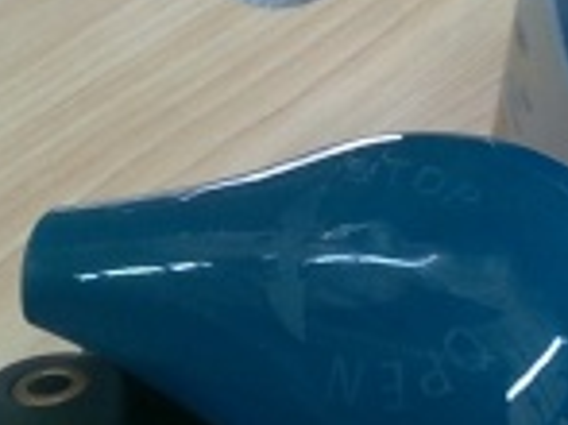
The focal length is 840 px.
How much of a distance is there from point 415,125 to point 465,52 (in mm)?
36

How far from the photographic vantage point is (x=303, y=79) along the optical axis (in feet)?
0.96

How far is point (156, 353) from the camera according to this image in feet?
0.24

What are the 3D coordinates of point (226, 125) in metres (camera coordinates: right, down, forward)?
(-0.019, -0.029, 0.286)

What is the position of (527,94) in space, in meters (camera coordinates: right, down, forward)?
(0.039, -0.019, 0.132)

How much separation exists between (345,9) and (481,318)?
25.4 centimetres

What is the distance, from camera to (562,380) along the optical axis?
65 millimetres

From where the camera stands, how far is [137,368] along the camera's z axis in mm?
76

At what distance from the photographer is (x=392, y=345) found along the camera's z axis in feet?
0.22

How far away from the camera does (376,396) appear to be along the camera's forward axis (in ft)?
0.22

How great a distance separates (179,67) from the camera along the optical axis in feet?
0.99

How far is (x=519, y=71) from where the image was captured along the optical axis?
0.13 m

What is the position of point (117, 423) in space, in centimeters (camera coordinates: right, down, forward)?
(-1.4, 1.8, 7.1)

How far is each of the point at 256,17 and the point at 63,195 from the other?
96mm

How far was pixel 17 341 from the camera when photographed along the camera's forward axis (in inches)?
9.98
